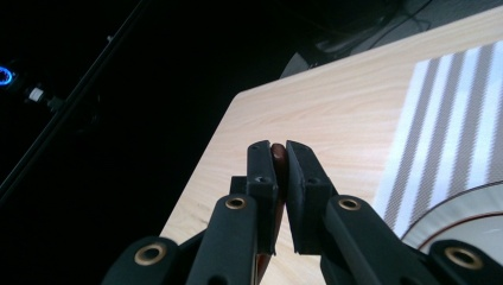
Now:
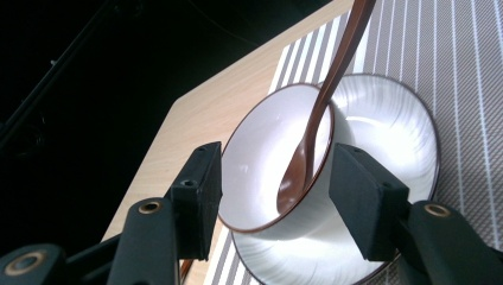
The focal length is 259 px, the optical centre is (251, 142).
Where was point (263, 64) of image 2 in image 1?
[380, 80]
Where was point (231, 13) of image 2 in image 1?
out of view
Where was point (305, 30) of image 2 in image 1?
[460, 41]
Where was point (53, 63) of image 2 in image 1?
[110, 39]
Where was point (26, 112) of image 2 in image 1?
[84, 89]
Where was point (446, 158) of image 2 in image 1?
out of view
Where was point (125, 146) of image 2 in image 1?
[173, 128]
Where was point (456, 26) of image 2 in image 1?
out of view
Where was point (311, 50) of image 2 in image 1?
[481, 79]
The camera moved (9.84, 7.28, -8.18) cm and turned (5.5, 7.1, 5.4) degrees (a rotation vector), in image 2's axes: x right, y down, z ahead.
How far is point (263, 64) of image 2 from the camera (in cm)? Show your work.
In image 1: (380, 80)
Lens distortion: small
Without the rotation = (380, 80) rotated by (-5.5, -7.1, -5.4) degrees = (335, 99)
Shift in x = 335 - 263 = 72 px
Pixels from centre = 335 - 251 = 84 px
Depth = (focal length × move right - pixels from centre × move ahead) / shift = (259 × 9.84 - 84 × (-8.18)) / 72 = (2548.56 - (-687.12)) / 72 = 3235.68 / 72 = 44.9 cm
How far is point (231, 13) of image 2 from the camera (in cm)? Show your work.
In image 1: out of view, so can't triangulate
Depth by eye ≈ 149.2 cm
